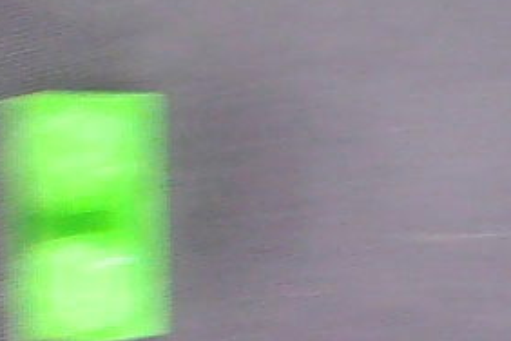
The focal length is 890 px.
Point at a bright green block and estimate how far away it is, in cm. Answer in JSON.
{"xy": [78, 153], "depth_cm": 20.1}
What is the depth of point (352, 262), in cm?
25.5
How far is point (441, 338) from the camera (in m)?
0.25
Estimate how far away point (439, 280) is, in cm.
25.3
